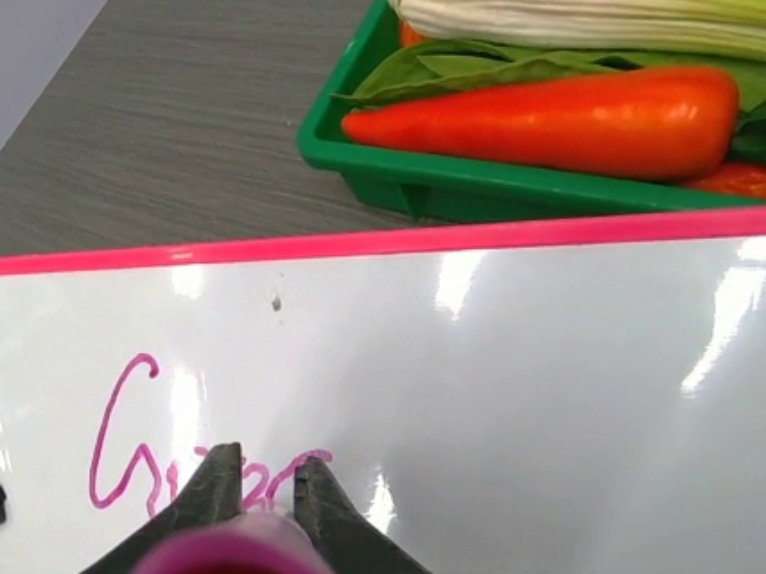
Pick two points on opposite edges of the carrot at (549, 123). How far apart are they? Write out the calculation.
Physical size ≈ 17.3 cm
Edge pixels: (341, 123), (734, 123)
Apparent size = 734 − 341 = 393 px
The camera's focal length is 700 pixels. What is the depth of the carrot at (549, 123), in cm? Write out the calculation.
Distance = focal length × physical size ÷ apparent size = 700 × 17.3 ÷ 393 = 30.8 cm
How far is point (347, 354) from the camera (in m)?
0.179
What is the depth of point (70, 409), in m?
0.220
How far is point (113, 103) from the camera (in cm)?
56.8
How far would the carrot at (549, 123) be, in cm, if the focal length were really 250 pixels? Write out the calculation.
Distance = focal length × physical size ÷ apparent size = 250 × 17.3 ÷ 393 = 11.0 cm
